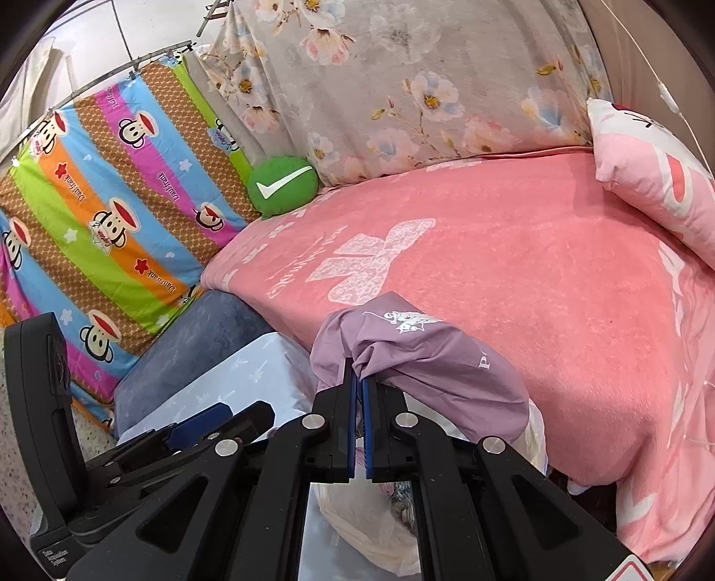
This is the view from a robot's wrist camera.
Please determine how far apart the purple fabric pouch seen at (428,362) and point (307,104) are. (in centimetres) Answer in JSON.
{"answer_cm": 113.4}
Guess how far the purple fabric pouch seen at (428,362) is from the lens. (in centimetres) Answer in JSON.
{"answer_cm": 11.0}
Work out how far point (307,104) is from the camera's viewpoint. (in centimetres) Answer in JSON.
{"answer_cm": 88.0}
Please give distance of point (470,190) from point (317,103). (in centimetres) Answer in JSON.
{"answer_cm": 69.9}
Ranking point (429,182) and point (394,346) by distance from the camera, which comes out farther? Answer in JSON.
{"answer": "point (429,182)"}
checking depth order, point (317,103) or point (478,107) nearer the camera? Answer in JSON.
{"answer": "point (478,107)"}
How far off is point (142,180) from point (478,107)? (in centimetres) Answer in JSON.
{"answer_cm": 124.5}
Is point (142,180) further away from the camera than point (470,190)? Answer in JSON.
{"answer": true}
